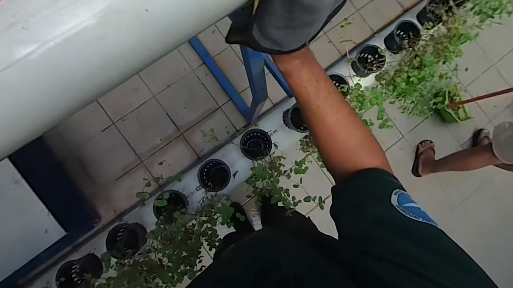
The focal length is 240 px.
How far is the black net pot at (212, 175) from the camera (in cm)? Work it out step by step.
Edges: (214, 158), (214, 192)
Physical size ≈ 8.5 cm
Size in pixels = 192 - 158 = 34 px
Depth = focal length × physical size / size in pixels = 240 × 8.5 / 34 = 60.0 cm
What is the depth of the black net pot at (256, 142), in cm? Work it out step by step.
Edges: (239, 144), (272, 144)
Physical size ≈ 8.4 cm
Size in pixels = 272 - 239 = 33 px
Depth = focal length × physical size / size in pixels = 240 × 8.4 / 33 = 61.1 cm
